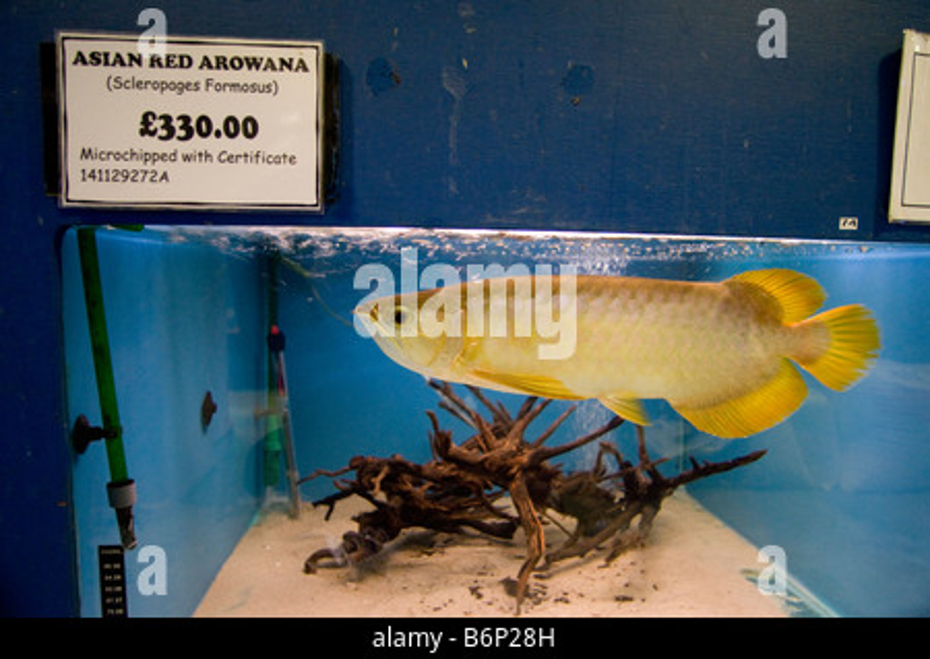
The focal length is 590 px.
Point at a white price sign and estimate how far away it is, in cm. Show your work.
Position in the image: (191, 122)
Edge pixels: (60, 116), (321, 129)
Apparent size = √((321 − 60)² + (129 − 116)²) = 261 px
Real size ≈ 20.2 cm
Distance from the camera = focal length × real size / apparent size = 590 × 20.2 / 261 = 45.7 cm
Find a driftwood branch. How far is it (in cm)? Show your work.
Position in the image: (509, 476)
Edge pixels: (302, 480), (761, 455)
Apparent size = √((761 − 302)² + (480 − 455)²) = 460 px
Real size ≈ 49.4 cm
Distance from the camera = focal length × real size / apparent size = 590 × 49.4 / 460 = 63.4 cm
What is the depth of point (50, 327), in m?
0.463
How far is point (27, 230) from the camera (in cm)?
45.9
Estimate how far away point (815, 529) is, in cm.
63.1
